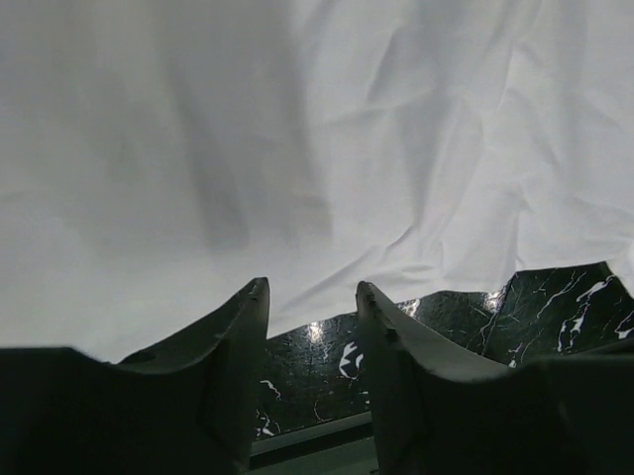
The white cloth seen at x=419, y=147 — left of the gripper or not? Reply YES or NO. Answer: NO
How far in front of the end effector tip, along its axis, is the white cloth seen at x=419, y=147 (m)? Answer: ~0.050 m
